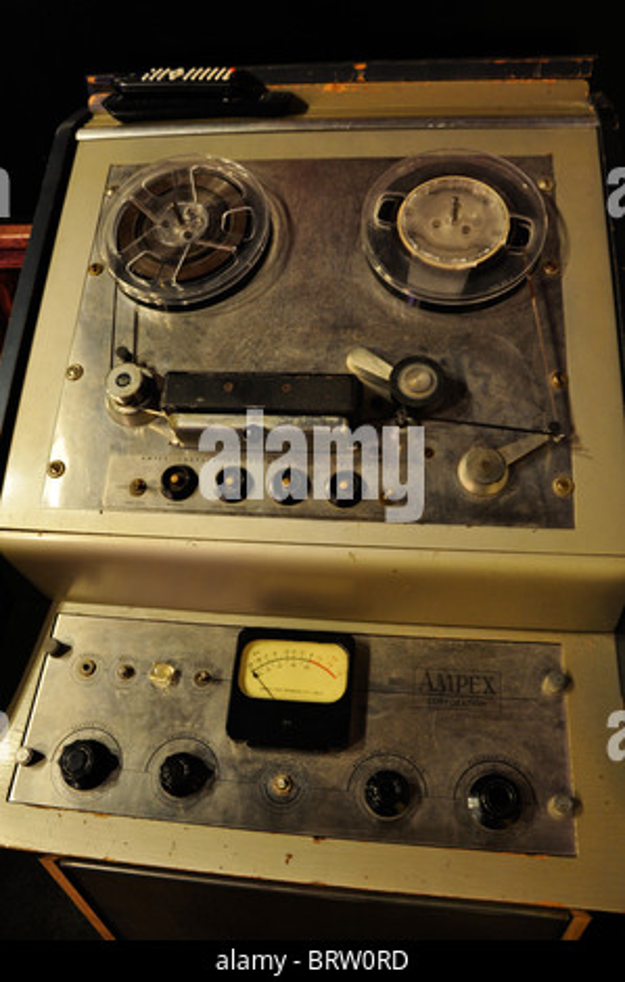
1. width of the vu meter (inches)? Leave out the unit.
4.3
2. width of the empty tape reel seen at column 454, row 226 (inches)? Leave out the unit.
6.9
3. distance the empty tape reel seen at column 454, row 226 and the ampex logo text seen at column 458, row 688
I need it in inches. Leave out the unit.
17.0
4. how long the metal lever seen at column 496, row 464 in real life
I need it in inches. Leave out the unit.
3.7
